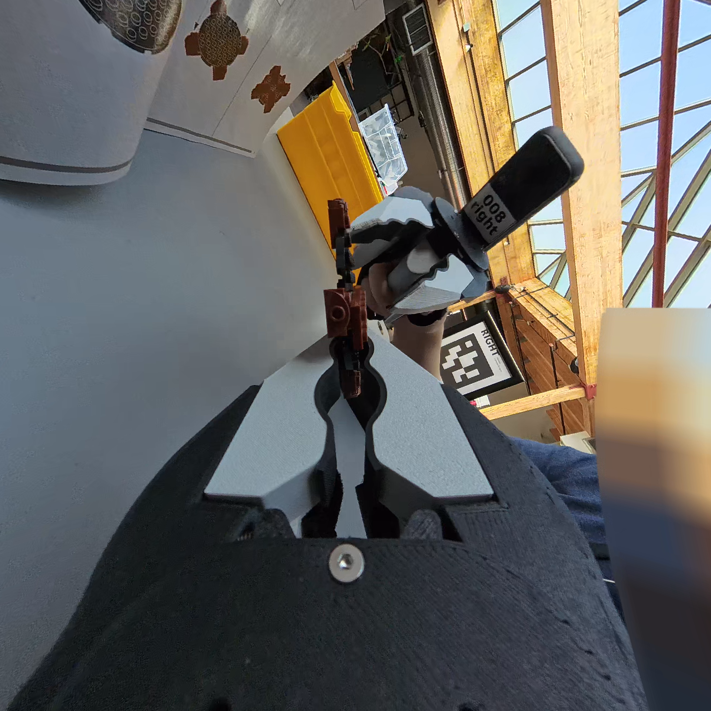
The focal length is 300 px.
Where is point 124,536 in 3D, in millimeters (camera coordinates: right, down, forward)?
(-45, 35, 58)

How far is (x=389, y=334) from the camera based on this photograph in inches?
31.70

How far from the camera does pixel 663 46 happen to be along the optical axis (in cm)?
294.3

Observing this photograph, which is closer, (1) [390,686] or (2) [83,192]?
(1) [390,686]

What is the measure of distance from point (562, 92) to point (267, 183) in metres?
4.366

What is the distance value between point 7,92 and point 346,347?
13.4cm

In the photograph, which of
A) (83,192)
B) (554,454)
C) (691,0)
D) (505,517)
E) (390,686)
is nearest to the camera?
(390,686)

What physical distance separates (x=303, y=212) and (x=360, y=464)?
0.360m

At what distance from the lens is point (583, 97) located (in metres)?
3.111

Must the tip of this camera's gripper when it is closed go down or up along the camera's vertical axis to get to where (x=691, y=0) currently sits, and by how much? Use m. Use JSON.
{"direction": "up", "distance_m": 4.380}

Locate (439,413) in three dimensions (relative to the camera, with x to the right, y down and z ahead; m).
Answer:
(0.024, 0.017, 0.085)

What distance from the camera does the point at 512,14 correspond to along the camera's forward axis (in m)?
4.967

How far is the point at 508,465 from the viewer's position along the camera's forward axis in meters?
0.070

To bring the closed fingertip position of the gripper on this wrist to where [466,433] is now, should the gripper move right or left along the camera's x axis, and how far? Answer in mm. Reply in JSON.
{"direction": "right", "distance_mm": 30}

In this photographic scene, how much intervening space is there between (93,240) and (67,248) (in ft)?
0.043

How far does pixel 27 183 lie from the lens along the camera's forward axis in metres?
0.114

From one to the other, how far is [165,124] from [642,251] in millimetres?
7014

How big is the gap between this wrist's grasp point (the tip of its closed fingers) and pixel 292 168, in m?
0.413

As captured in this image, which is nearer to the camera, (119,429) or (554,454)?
(119,429)

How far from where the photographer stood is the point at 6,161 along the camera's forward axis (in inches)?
3.94

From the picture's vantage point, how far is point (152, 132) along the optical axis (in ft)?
0.620

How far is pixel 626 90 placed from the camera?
4.094 m

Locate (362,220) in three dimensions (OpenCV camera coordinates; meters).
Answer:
(0.004, -0.076, 0.167)

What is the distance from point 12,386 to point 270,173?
13.85 inches

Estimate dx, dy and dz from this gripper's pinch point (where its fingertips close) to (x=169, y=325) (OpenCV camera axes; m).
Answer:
(-0.095, -0.001, 0.001)

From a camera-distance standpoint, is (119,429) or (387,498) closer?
(387,498)

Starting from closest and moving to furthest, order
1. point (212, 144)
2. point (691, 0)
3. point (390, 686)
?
1. point (390, 686)
2. point (212, 144)
3. point (691, 0)
